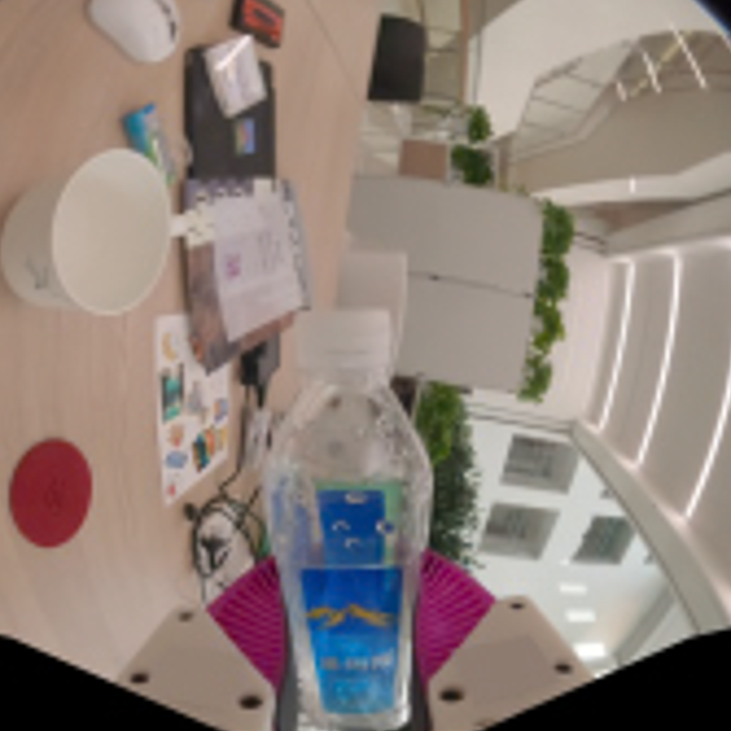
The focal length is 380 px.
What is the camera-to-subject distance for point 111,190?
0.155m

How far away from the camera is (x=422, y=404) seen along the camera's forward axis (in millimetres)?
3110

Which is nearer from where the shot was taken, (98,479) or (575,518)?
(98,479)

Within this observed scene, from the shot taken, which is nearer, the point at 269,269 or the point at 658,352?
the point at 269,269

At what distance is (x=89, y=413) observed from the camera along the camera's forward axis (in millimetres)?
242

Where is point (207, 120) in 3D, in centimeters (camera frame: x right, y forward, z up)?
(-15.4, 30.1, 25.2)

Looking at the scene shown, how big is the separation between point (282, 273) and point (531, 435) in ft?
22.011

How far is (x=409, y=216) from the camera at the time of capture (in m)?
2.766

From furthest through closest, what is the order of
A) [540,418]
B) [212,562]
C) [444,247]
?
[540,418] > [444,247] > [212,562]

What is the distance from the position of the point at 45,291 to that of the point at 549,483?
7139 millimetres

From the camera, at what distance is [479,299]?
109.43 inches

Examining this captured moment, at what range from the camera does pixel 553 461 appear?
6.181 meters

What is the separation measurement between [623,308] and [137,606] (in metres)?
8.015

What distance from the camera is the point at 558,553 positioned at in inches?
203.46

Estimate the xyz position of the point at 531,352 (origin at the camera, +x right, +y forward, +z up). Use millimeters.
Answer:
(1329, 2861, 127)

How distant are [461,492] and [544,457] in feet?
9.339

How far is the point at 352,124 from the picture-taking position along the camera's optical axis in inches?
32.06
